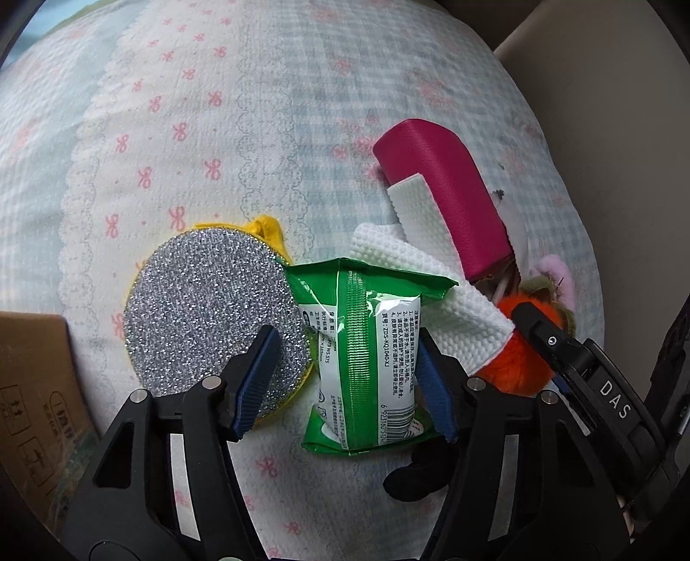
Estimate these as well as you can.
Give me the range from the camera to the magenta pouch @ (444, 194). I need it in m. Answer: about 0.133 meters
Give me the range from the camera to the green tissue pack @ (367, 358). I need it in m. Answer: about 0.095 meters
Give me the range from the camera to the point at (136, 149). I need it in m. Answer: about 0.126 meters
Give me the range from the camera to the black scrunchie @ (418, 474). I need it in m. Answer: about 0.118 meters
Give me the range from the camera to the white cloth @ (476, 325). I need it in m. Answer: about 0.104 meters
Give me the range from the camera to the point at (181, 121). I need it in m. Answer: about 0.138 meters
